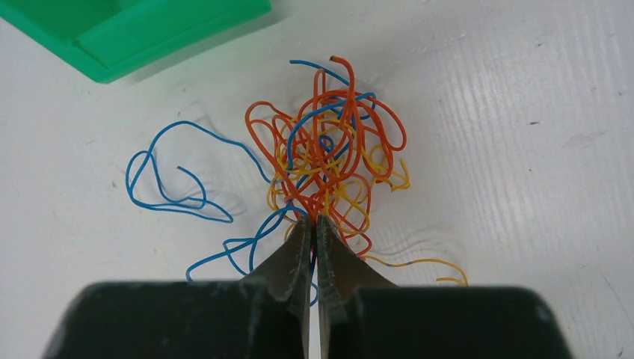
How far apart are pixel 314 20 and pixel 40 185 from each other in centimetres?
27.0

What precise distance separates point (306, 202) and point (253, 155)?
5.1cm

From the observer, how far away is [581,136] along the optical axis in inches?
6.23

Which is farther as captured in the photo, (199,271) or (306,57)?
(199,271)

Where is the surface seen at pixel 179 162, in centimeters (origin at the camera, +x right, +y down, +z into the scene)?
(-9.6, -1.1, 23.0)

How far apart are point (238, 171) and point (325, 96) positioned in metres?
0.080

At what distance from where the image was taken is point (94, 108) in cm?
23.9

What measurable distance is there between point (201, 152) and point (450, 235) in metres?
0.171

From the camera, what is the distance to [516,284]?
0.601ft

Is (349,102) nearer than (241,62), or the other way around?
(349,102)

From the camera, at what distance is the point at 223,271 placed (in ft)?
0.790

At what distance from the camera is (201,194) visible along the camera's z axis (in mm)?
230

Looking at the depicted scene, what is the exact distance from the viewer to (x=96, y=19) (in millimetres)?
192

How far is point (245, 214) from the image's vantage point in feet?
0.734

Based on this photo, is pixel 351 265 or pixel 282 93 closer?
pixel 351 265

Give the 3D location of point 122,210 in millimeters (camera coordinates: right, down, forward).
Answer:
(-152, 26, 255)

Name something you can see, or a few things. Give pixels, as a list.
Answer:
- loose blue cable (160, 184)

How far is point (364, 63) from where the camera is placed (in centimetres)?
17.9
